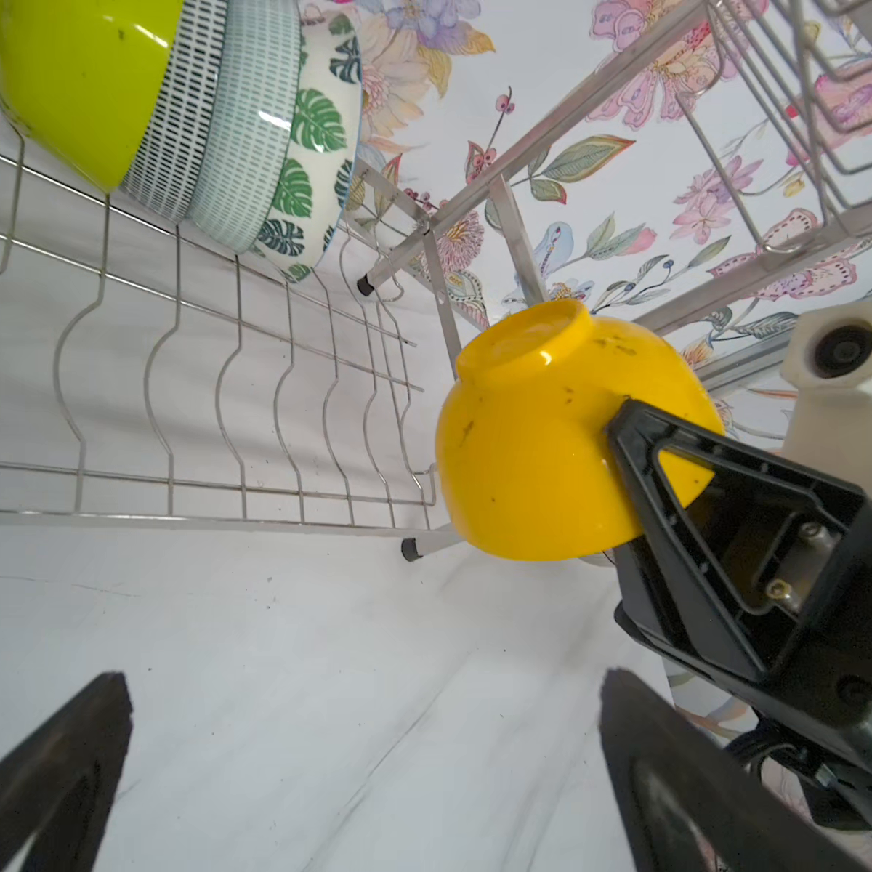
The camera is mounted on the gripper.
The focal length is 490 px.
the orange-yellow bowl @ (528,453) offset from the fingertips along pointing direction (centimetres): 8.3
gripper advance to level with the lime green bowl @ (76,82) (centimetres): 14.1
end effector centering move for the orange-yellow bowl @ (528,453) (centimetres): right: 5.7 and up: 0.5
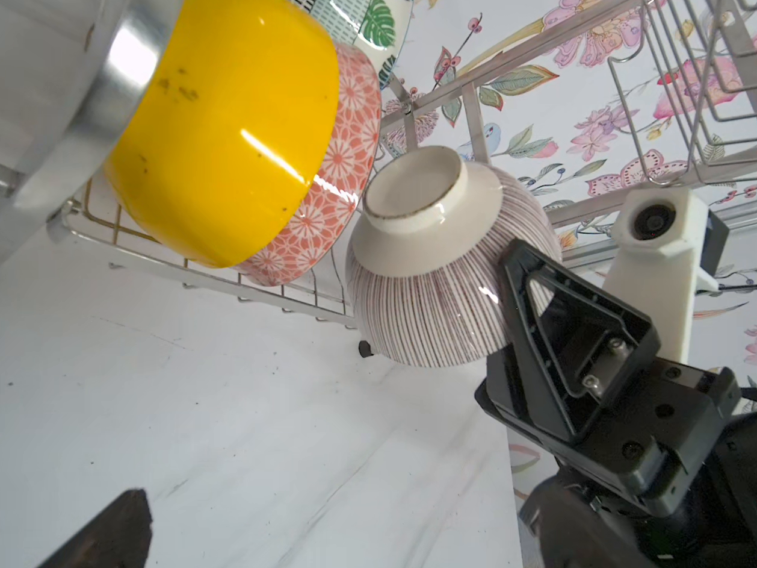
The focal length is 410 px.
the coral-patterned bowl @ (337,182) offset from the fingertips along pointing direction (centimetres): 9.6
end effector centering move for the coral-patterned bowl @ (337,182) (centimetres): left: 0.1 and up: 5.0
